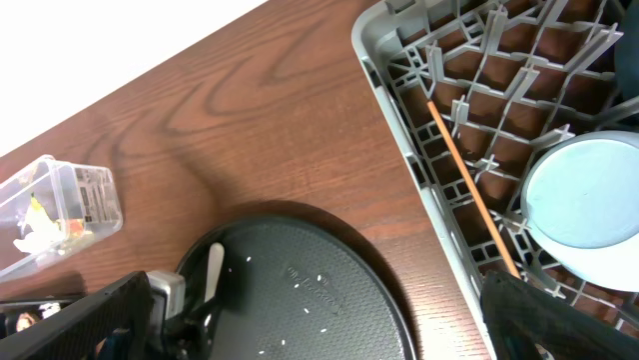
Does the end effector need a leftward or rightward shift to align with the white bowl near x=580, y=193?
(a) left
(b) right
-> (b)
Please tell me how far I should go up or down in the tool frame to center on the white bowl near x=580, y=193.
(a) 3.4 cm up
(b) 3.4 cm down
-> (b)
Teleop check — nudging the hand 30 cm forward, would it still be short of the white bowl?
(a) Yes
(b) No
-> (b)
